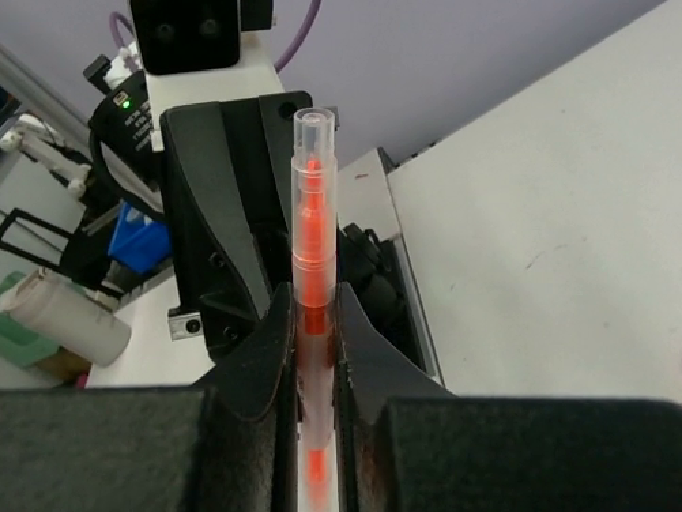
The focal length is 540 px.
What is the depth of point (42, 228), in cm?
201.9
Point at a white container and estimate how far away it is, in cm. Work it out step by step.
Position in the image: (42, 302)
Opposite edges: (16, 286), (122, 349)
Size in the image = √((122 − 16)² + (349 − 286)²) = 123 px
Real size ≈ 18.9 cm
Depth = focal length × real size / size in the image = 540 × 18.9 / 123 = 83.0 cm
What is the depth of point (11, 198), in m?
2.62
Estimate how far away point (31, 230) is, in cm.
216.0
